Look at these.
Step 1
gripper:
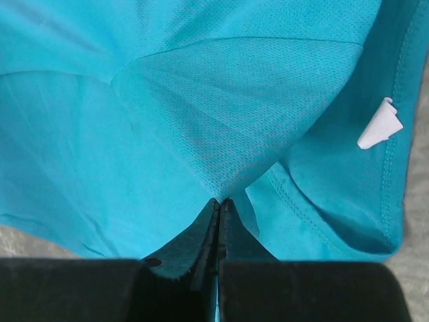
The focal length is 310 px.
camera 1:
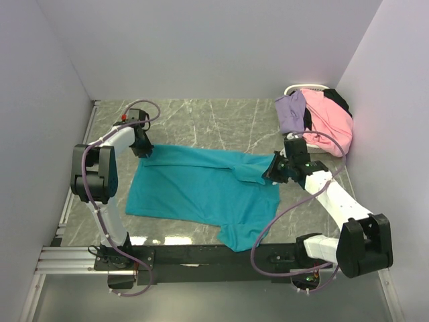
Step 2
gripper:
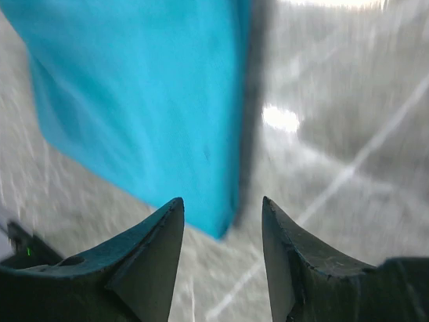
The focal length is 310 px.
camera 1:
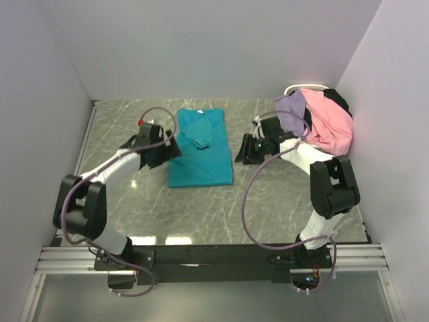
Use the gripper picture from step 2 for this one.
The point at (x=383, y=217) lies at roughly 16.5 cm from the camera.
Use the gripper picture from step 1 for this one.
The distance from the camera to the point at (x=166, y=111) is 17.0 cm.
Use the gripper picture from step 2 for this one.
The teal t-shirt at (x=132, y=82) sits 23.2 cm from the camera.
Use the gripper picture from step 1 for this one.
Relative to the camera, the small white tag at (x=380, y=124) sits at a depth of 17.4 cm.
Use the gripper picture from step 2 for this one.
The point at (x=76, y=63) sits 26.2 cm from the camera.
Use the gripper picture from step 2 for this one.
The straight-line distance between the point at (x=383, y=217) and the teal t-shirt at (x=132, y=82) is 19.1 cm.
